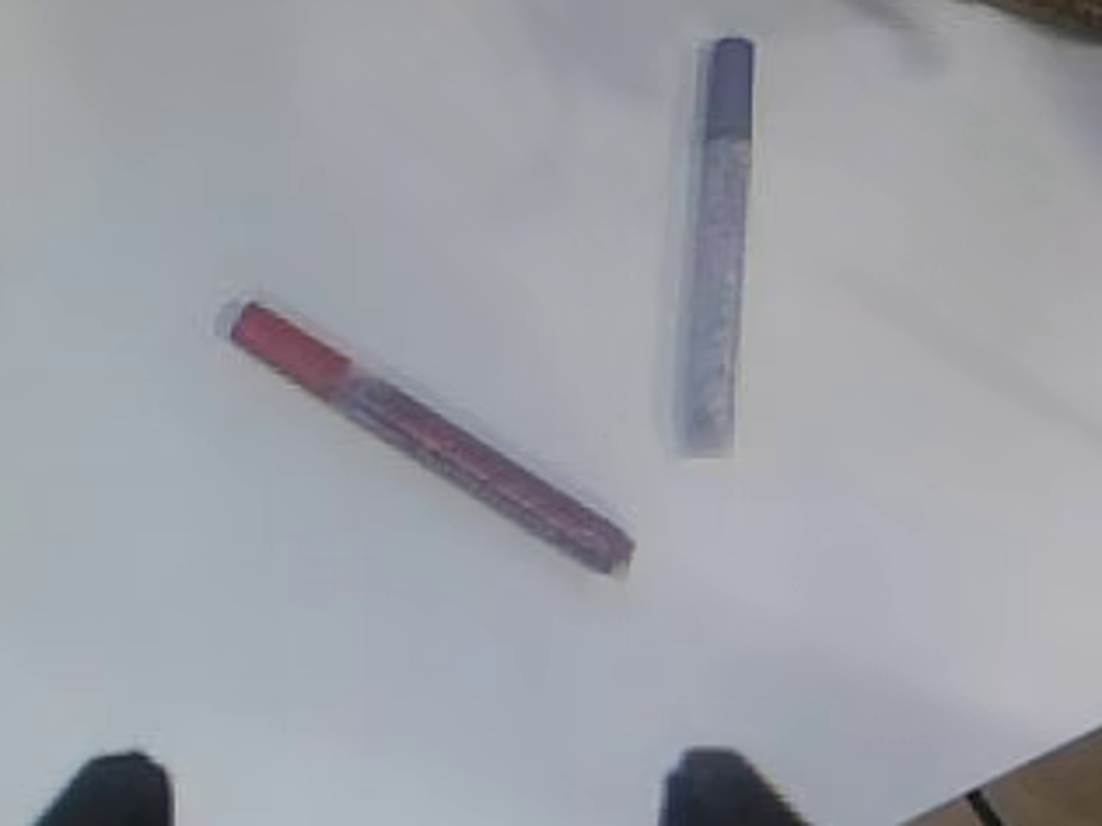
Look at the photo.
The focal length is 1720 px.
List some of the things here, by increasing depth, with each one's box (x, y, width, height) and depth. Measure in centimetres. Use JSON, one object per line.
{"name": "red marker", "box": [231, 304, 402, 270], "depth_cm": 47.8}
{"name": "blue marker", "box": [679, 38, 77, 420], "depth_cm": 52.0}

